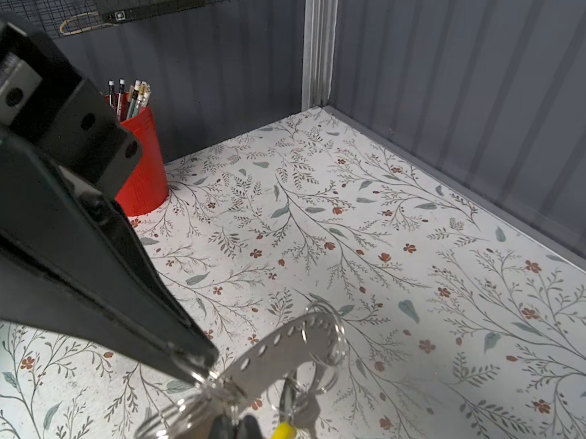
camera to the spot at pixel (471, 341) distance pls Around 0.451 m.
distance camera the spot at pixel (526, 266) 0.534 m, roughly.
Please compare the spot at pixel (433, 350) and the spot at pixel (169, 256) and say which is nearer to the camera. Going with the spot at pixel (433, 350).
